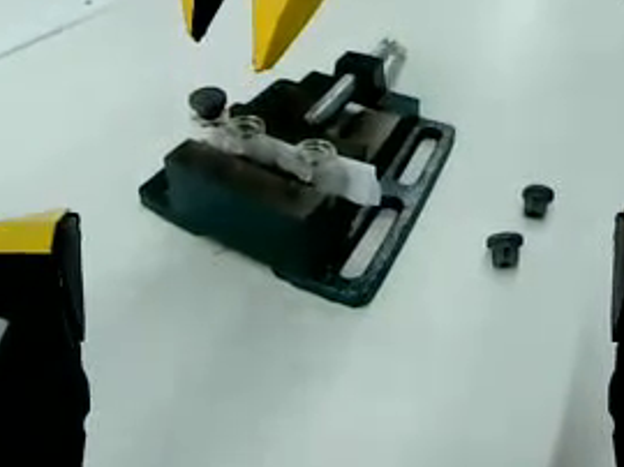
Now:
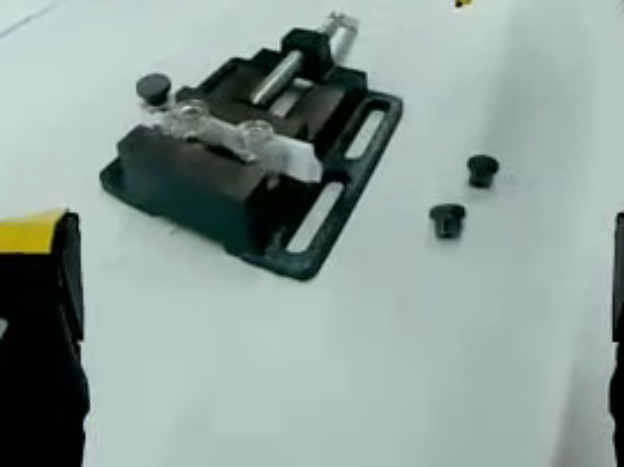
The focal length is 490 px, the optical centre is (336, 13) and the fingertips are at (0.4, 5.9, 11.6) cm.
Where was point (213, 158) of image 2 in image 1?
[268, 177]
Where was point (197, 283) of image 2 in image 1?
[244, 304]
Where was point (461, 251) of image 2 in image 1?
[518, 282]
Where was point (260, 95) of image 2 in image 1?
[314, 117]
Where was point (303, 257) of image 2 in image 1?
[358, 284]
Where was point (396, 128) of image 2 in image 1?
[448, 156]
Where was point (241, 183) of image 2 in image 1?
[298, 204]
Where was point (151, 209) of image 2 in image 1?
[196, 228]
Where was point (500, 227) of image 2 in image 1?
[556, 258]
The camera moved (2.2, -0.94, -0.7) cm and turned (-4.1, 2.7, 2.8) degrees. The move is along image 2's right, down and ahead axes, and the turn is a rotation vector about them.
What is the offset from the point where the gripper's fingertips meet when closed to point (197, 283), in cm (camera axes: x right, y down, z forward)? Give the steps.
Match in image 1: (244, 304)
Lens distortion: too large to triangulate
Depth ≈ 20.5 cm
Right of the camera ≈ -6.7 cm
Down from the camera ≈ 13.1 cm
Offset = (right, down, depth) - fingertips = (-6.7, 13.1, 20.5) - (0.4, 5.9, 11.6) = (-7.1, 7.2, 8.9) cm
Between the fingers? no
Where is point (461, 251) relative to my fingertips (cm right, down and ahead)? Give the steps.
Match in image 1: (518, 282)
Lens distortion: too large to triangulate
Depth ≈ 22.7 cm
Right of the camera ≈ 6.5 cm
Down from the camera ≈ 12.3 cm
Offset = (right, down, depth) - fingertips = (6.5, 12.3, 22.7) - (0.4, 5.9, 11.6) = (6.1, 6.4, 11.1) cm
Between the fingers? no
